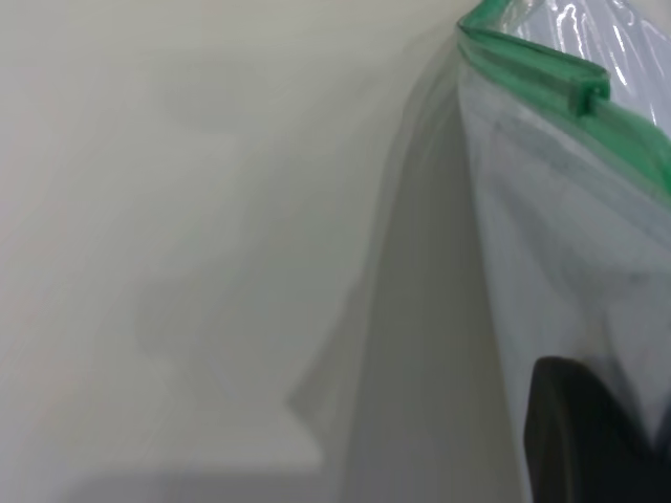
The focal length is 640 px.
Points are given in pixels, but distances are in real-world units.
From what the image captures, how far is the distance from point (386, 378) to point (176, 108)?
145mm

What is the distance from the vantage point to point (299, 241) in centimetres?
26.4

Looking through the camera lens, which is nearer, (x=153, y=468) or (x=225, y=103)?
(x=153, y=468)

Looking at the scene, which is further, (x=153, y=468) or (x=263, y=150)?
(x=263, y=150)

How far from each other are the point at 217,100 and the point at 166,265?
0.269 ft

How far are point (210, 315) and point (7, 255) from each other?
77 millimetres

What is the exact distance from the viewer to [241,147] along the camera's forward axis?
27.7cm

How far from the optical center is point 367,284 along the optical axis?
26.3cm

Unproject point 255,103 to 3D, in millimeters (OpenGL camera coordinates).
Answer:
(-39, 70, -287)

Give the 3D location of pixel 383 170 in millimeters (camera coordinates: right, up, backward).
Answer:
(18, 40, -285)

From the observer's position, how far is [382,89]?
0.992 ft

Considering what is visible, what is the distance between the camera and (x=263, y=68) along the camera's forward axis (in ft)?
0.968

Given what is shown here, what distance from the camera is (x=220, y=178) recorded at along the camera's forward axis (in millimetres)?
269

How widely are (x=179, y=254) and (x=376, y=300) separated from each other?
0.080 metres

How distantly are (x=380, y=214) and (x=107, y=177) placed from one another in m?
0.112

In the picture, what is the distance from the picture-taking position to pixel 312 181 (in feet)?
0.907

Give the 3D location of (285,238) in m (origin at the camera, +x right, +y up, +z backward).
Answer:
(-0.023, 0.009, -0.264)

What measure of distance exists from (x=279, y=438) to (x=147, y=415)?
47mm

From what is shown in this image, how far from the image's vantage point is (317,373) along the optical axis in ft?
0.801

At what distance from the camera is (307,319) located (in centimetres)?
25.2
